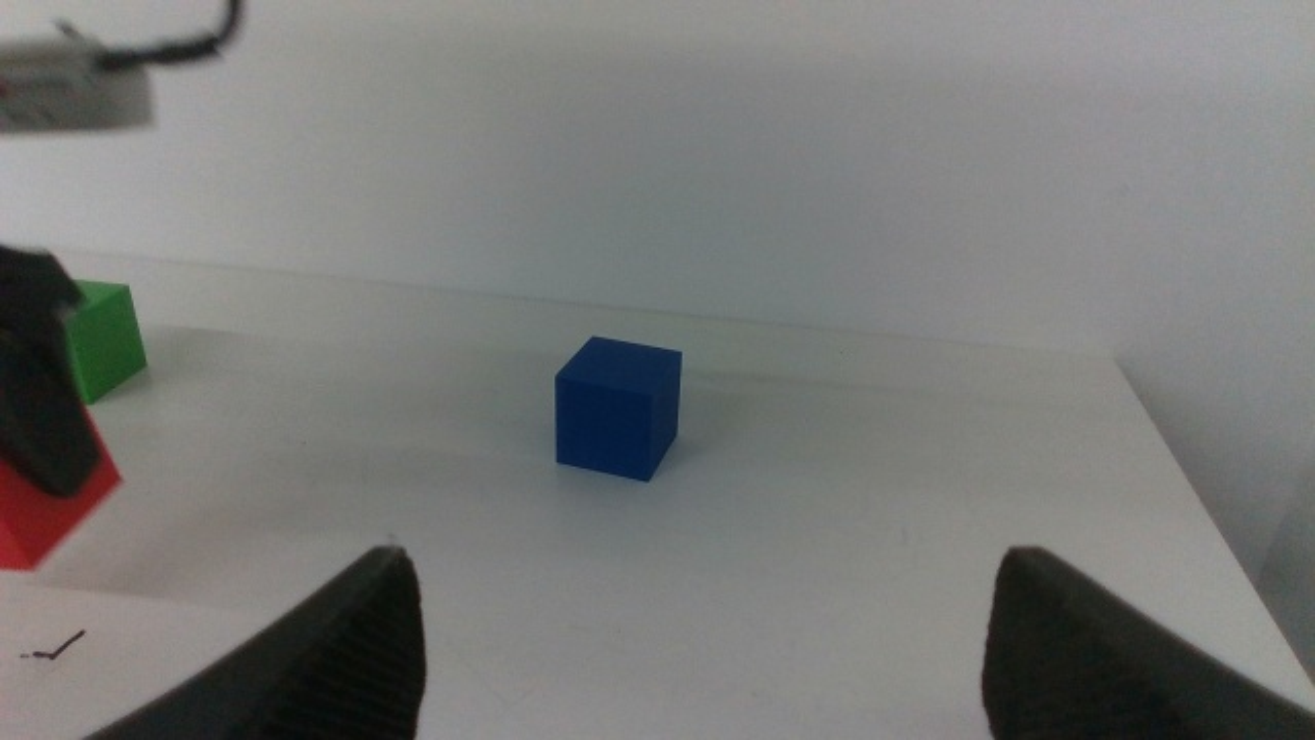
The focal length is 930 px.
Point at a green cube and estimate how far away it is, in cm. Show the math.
Location: (97, 338)
Endpoints: (88, 279), (115, 387)
Apparent size = √((115 - 88)² + (387 - 279)²) = 111 px
Physical size ≈ 6.3 cm
Distance from the camera = focal length × physical size / apparent size = 930 × 6.3 / 111 = 52.8 cm
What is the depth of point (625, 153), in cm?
60.5
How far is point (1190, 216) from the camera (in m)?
0.565
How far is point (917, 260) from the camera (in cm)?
60.6
